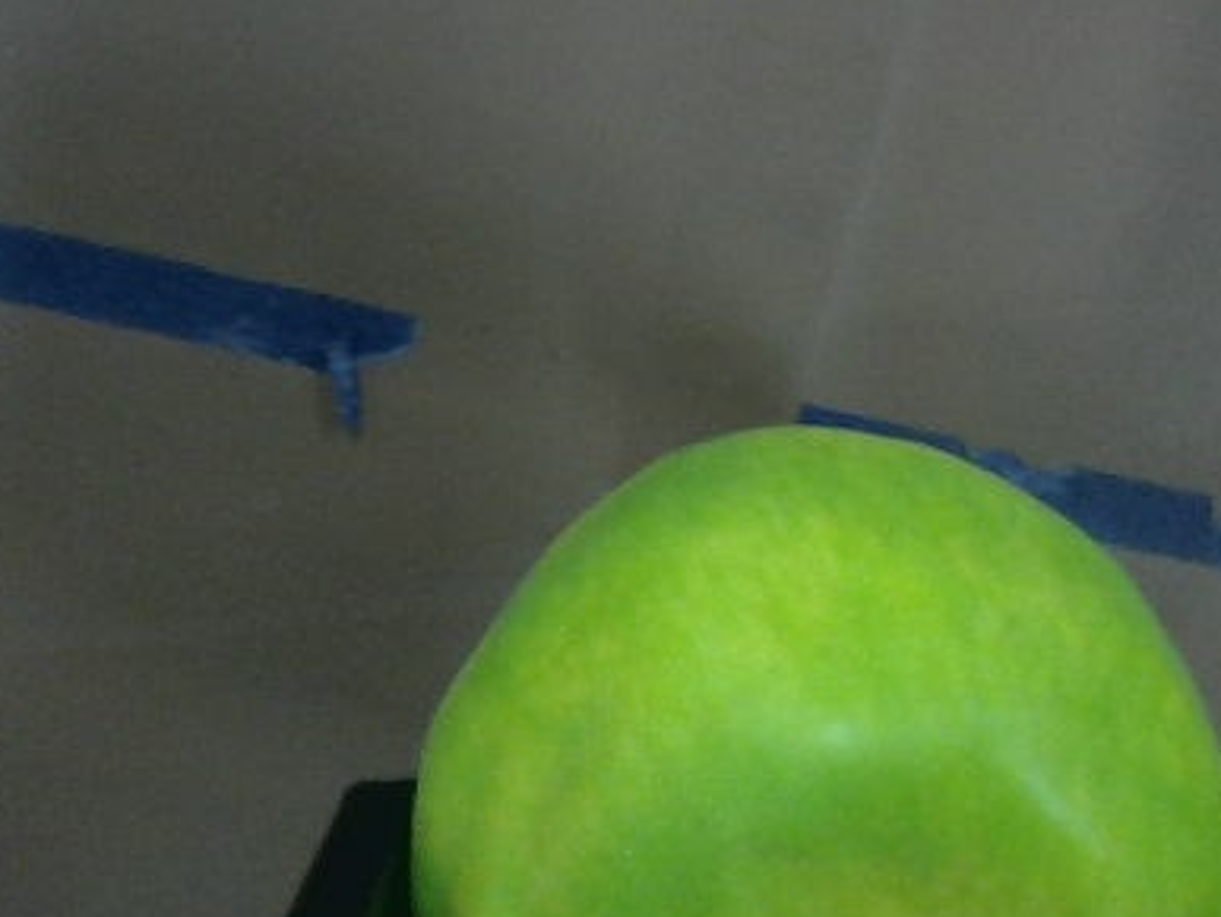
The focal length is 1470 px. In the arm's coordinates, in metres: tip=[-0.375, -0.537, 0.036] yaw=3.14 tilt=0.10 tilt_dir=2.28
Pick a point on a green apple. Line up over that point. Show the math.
Green apple: at (824, 735)
Going straight down, the gripper lands at: (766, 661)
Gap right in the picture ≈ -0.003 m
Gap up in the picture ≈ 0.028 m, after correcting for the viewing angle (in raw pixels, the point is below the landing spot)
Picture right, in the arm's axes = (cos(yaw), sin(yaw)) = (cos(3.14), sin(3.14)) = (-1.000, 0.002)
Picture up, in the arm's axes = (-sin(yaw), cos(yaw)) = (-0.002, -1.000)
Move = gap right × picture right + gap up × picture up = -0.003 × (-1.000, 0.002) + 0.028 × (-0.002, -1.000) = (0.003, -0.028) m
Goal = tip + move = (-0.375, -0.537) + (0.003, -0.028) = (-0.372, -0.565) m
Distance to move = √(0.003² + (-0.028)²) = 0.028 m
Lined up before the move (within 0.02 m)? 0.028 ≥ 0.02, so no
